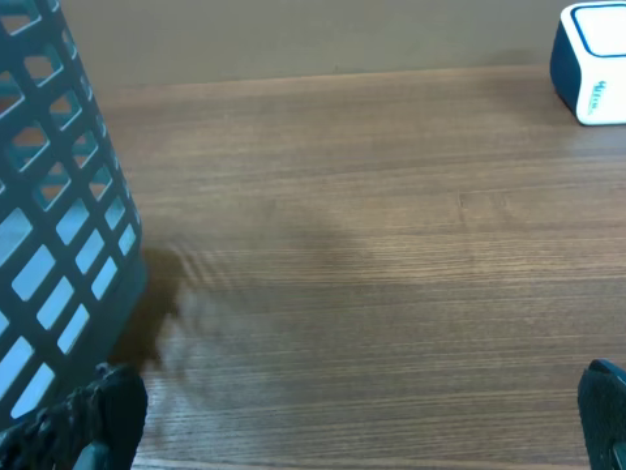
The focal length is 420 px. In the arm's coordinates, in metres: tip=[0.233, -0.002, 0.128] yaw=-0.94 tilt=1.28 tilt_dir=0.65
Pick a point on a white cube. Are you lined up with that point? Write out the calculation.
White cube: at (612, 71)
Going straight down, the gripper lands: below the picture
Offset right in the picture ~ 0.236 m
Offset up in the picture ~ 0.367 m
Picture right, in the arm's axes = (cos(yaw), sin(yaw)) = (cos(-0.94), sin(-0.94)) = (0.590, -0.808)
Picture up, in the arm's axes = (-sin(yaw), cos(yaw)) = (0.808, 0.590)
Move = offset right * picture right + offset up * picture up = 0.236 * (0.590, -0.808) + 0.367 * (0.808, 0.590) = (0.436, 0.026) m
Target = tip + move = (0.233, -0.002) + (0.436, 0.026) = (0.669, 0.024) m
Distance to move = sqrt(0.436**2 + 0.026**2) = 0.437 m
Lined up (within 0.02 m)? 0.437 >= 0.02, so no
